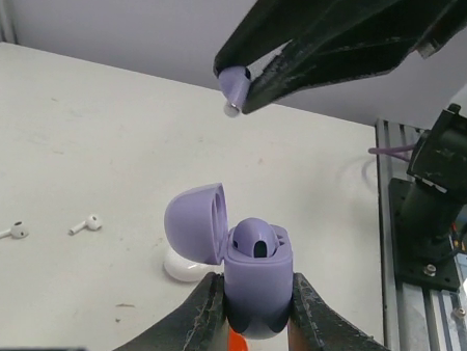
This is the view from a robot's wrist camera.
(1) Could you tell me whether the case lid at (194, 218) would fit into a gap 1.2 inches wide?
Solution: yes
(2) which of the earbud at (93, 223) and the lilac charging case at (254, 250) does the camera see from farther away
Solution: earbud
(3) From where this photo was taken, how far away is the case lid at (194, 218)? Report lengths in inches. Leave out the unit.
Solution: 4.5
